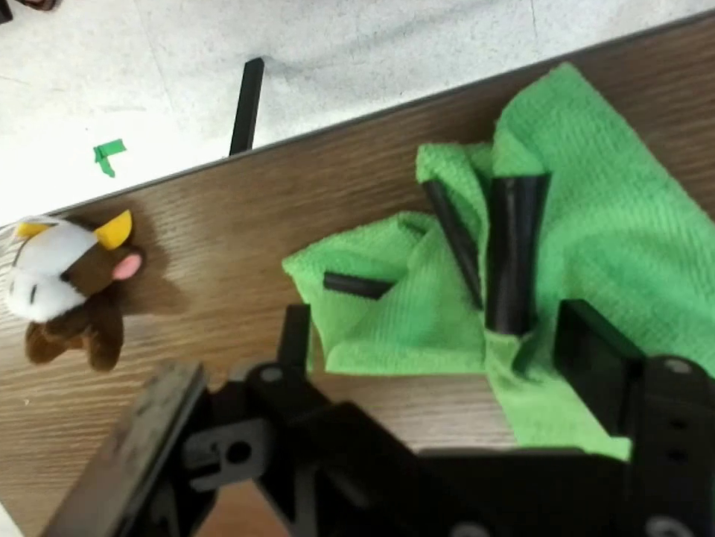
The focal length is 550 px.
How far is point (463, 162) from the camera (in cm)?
15.9
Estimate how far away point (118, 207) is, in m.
0.235
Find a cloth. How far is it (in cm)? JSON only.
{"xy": [636, 254], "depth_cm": 15.1}
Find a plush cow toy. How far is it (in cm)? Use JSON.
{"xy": [74, 258], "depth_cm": 22.3}
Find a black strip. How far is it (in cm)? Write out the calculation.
Position in the image: (365, 288)
Opposite edges: (323, 280), (387, 291)
Size in the image = √((387 − 323)² + (291 − 280)²) = 65 px
Actual size ≈ 2.4 cm
Distance = focal length × actual size / size in the image = 550 × 2.4 / 65 = 20.3 cm
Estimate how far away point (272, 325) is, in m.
0.242
